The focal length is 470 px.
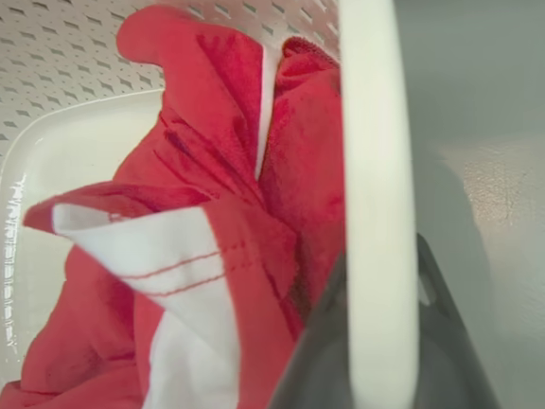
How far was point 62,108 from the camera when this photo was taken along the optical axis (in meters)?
0.296

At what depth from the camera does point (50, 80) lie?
0.918 feet

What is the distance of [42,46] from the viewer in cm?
25.9

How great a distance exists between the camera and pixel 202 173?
0.161 metres
